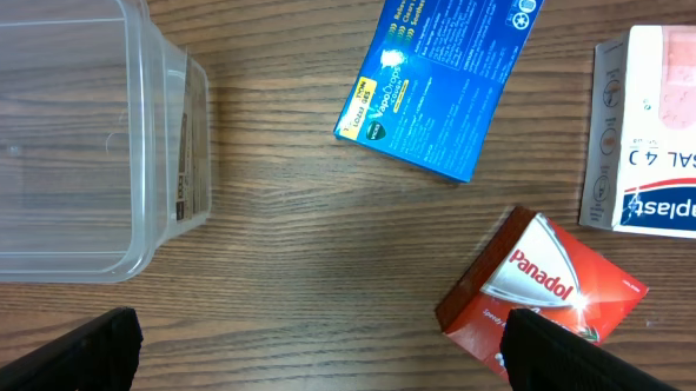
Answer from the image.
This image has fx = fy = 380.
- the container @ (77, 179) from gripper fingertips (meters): 0.25
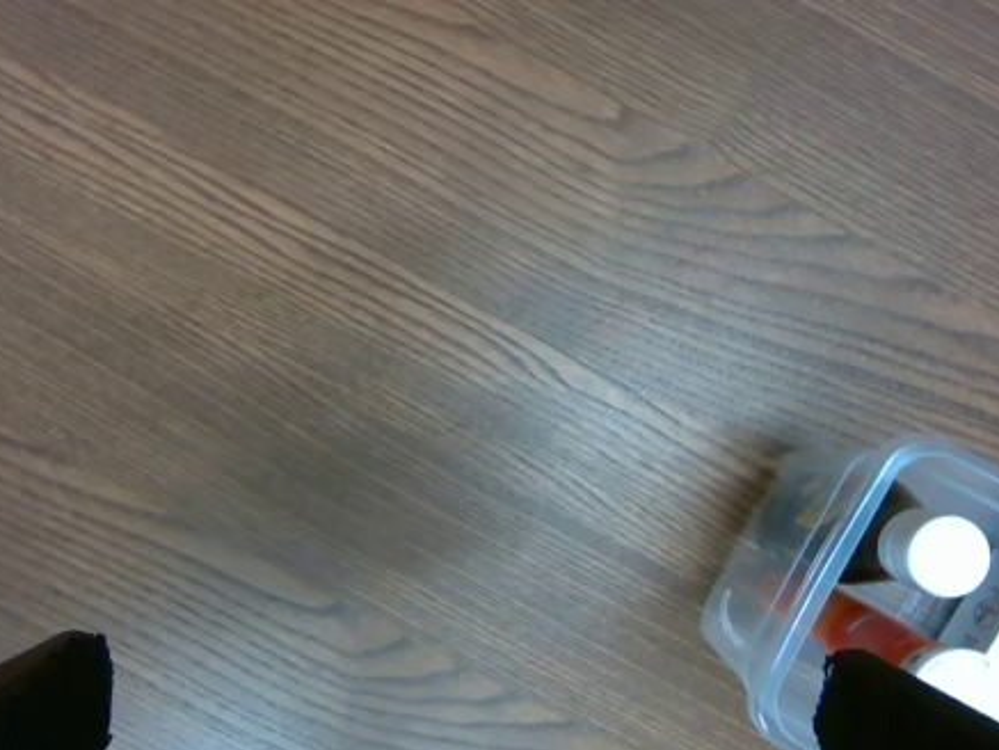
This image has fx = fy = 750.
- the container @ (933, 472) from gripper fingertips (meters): 0.27
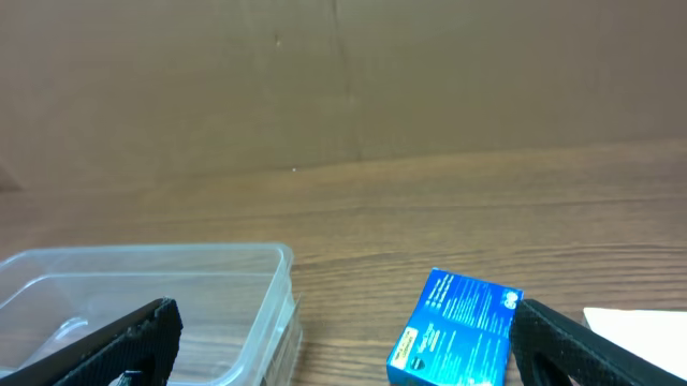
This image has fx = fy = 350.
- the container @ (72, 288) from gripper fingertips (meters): 0.42
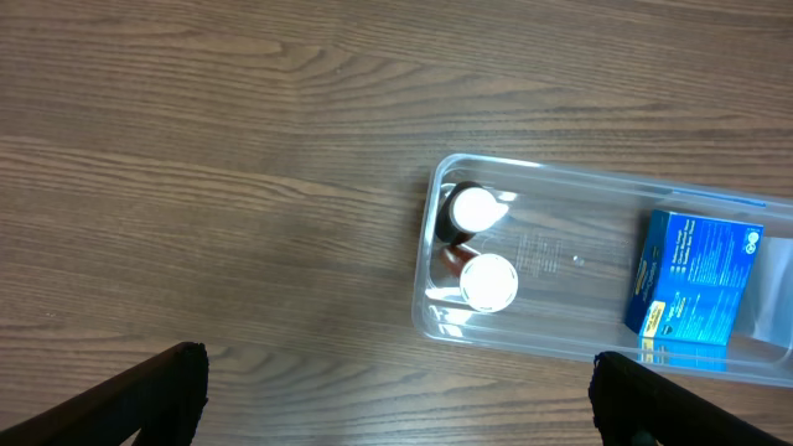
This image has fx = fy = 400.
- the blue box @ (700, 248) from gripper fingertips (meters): 0.36
